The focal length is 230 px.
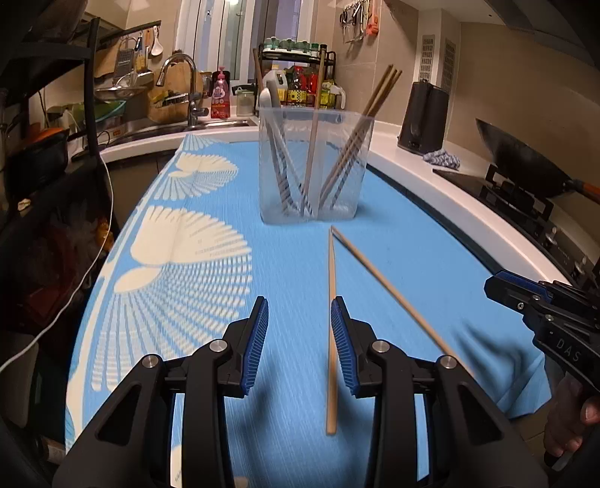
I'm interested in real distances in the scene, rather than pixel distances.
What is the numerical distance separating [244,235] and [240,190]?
0.14 m

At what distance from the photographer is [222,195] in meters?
0.37

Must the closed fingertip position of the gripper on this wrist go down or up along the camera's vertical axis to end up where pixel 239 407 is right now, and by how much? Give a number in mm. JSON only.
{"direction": "down", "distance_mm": 74}

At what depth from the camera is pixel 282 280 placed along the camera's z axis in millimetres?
227

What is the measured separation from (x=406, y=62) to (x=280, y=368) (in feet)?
3.79

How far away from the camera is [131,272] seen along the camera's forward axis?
0.19 m

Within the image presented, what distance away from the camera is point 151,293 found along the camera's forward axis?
0.18m

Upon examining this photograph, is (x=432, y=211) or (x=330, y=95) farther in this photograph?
(x=330, y=95)

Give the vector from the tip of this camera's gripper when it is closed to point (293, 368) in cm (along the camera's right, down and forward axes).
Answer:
(-0.5, 5.7, 2.2)

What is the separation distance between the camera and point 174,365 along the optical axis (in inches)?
2.73

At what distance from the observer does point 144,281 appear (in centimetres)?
19.1

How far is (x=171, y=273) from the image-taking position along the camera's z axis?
0.687 feet

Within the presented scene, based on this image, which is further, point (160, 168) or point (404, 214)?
point (160, 168)

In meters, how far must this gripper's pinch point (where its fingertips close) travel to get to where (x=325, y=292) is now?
0.09

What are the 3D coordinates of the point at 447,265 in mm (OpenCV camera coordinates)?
(199, 29, 266)

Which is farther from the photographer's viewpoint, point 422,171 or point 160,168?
point 160,168

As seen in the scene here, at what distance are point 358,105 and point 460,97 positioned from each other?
1.614ft

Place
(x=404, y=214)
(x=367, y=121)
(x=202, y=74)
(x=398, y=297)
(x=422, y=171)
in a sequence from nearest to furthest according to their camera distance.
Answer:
(x=398, y=297), (x=367, y=121), (x=404, y=214), (x=422, y=171), (x=202, y=74)

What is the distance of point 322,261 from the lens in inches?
10.02

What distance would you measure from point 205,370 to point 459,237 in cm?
39.8

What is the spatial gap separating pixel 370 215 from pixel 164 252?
0.30 m

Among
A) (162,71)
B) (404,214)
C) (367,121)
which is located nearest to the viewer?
(367,121)

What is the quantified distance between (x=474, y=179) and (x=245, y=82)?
1.23m

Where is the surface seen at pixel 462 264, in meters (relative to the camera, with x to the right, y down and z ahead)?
(0.232, 0.030, 0.270)

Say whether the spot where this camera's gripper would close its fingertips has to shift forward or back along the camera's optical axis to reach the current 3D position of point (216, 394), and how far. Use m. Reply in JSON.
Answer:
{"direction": "back", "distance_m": 0.075}

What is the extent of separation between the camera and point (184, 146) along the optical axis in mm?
541

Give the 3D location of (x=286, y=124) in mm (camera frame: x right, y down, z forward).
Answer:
(-16, -136, 237)
